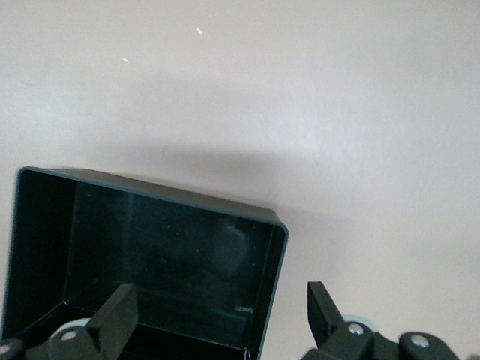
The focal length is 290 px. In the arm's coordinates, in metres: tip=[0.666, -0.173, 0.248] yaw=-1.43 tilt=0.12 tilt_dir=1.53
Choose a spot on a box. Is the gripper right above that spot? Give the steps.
Box: pixel (200, 255)
Going straight down, the gripper lands at: (252, 209)
Error right in the picture ≈ -0.079 m
Error up in the picture ≈ -0.076 m
Picture right, in the arm's axes = (cos(yaw), sin(yaw)) = (cos(-1.43), sin(-1.43)) = (0.140, -0.990)
Picture up, in the arm's axes = (-sin(yaw), cos(yaw)) = (0.990, 0.140)
Move = error right × picture right + error up × picture up = -0.079 × (0.140, -0.990) + (-0.076) × (0.990, 0.140) = (-0.086, 0.068) m
Target = tip + move = (0.666, -0.173) + (-0.086, 0.068) = (0.580, -0.105) m
Length of the move = √((-0.086)² + 0.068²) = 0.110 m
Lined up (within 0.02 m)? 0.110 ≥ 0.02, so no
